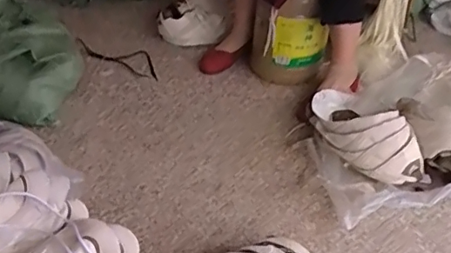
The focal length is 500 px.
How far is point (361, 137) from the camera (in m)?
1.060
